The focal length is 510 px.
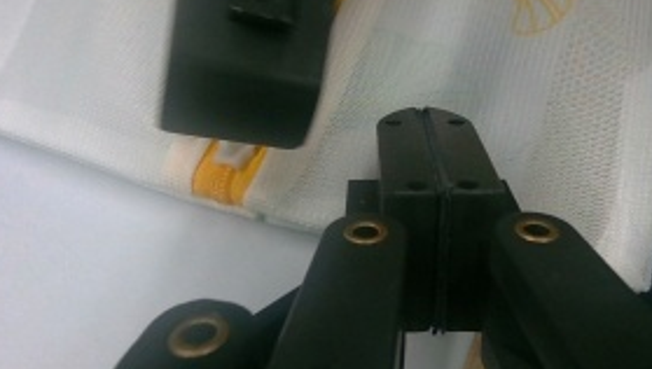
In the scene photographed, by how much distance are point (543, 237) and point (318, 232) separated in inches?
2.06

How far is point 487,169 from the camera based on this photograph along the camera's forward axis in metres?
0.081

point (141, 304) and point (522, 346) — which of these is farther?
point (141, 304)

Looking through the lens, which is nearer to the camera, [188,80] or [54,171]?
[188,80]

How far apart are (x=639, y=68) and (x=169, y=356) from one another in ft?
0.358

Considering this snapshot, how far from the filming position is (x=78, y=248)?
12.3cm

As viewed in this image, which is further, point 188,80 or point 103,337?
point 103,337

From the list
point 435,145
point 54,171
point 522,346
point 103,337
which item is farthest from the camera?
point 54,171

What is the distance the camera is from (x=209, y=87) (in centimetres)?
8.4

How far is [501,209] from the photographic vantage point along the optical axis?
0.076 m

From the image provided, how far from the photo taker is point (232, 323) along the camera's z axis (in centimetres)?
6.3

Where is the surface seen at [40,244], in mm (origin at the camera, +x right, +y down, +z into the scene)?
(-65, 14, 126)

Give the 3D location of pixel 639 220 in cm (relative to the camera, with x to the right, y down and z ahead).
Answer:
(6.3, 0.7, 9.6)

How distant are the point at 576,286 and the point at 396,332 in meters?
0.023

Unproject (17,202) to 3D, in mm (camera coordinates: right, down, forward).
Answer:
(-74, 4, 133)

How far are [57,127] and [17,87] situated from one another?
0.060 feet

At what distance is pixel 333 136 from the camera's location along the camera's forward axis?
4.63 inches

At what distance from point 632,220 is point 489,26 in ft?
0.183

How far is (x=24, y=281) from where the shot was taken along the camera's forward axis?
123 mm

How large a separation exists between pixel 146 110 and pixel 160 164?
0.051 feet

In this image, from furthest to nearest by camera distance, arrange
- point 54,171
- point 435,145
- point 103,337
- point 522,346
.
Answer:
point 54,171, point 103,337, point 435,145, point 522,346

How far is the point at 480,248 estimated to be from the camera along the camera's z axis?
77mm

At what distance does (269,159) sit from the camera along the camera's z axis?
117 mm
